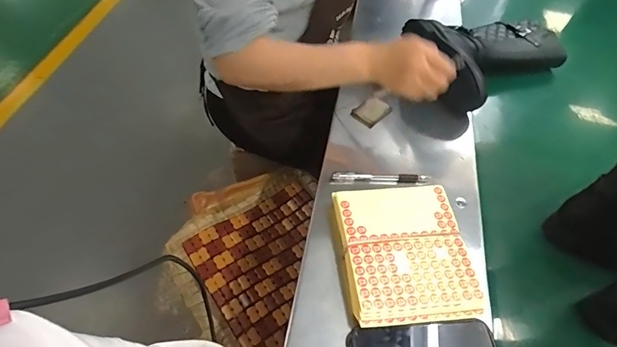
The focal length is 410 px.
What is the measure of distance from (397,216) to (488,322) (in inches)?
6.51

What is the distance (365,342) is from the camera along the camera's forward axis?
0.47 meters

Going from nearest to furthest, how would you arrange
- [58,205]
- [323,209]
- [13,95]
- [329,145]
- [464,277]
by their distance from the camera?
[464,277] < [323,209] < [329,145] < [13,95] < [58,205]

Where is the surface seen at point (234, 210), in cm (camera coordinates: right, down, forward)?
(-16.1, 8.0, 88.1)

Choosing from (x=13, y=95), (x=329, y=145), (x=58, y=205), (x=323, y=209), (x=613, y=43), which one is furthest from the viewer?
(x=58, y=205)

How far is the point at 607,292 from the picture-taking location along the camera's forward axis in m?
0.52

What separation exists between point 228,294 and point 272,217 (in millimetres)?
194

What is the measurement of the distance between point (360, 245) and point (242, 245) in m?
0.37

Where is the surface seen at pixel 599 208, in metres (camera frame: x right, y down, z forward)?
(0.392, 0.047, 0.548)

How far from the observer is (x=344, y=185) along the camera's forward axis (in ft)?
2.02

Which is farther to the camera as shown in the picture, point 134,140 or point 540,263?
point 134,140

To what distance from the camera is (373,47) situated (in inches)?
22.99

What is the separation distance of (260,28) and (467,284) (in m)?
0.47

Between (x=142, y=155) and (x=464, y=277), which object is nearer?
(x=464, y=277)

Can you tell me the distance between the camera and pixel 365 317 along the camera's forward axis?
0.47 metres

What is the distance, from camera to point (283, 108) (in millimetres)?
835

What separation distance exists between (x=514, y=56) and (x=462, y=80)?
21.5cm

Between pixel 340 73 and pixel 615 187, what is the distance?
40.0 centimetres

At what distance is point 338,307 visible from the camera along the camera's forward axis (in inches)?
19.40

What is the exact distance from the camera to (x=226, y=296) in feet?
2.49

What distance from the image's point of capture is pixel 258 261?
0.81 meters

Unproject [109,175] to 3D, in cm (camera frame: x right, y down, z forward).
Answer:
(-93.2, 1.2, 190.6)
